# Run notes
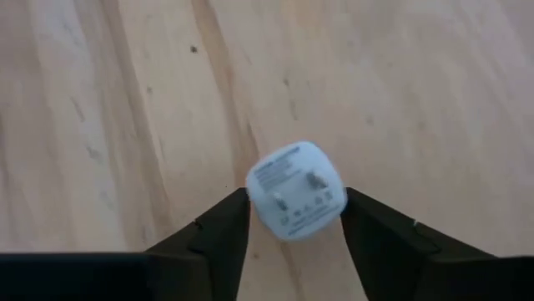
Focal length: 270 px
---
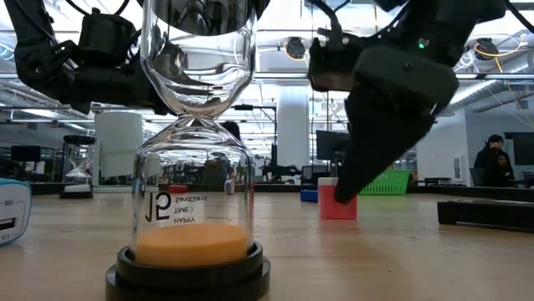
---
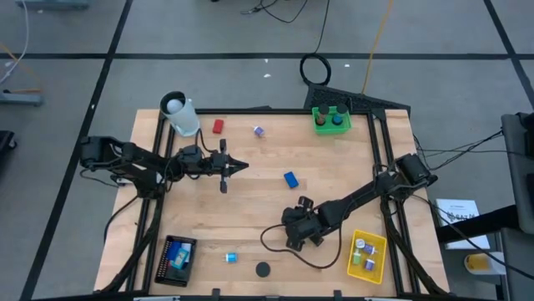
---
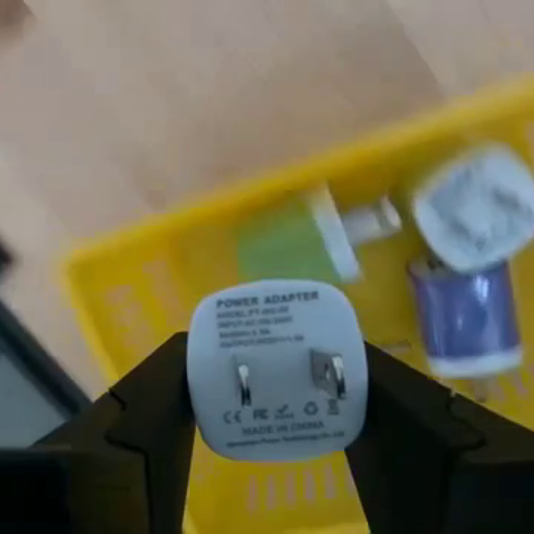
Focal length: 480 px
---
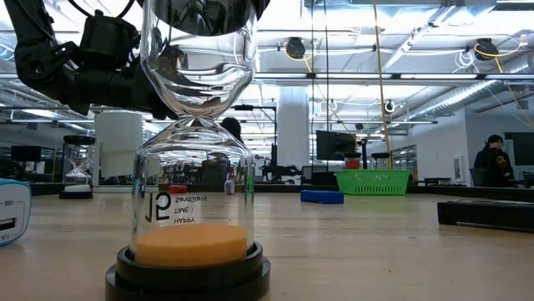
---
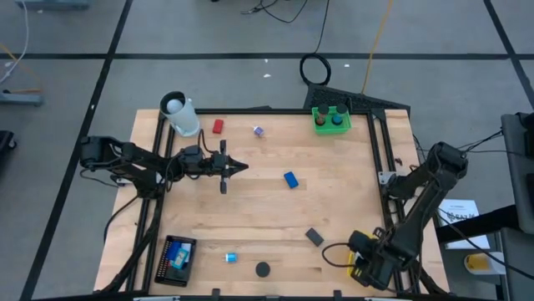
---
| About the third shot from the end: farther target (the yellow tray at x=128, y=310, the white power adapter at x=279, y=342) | the yellow tray |
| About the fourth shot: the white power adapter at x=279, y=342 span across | 3 centimeters |
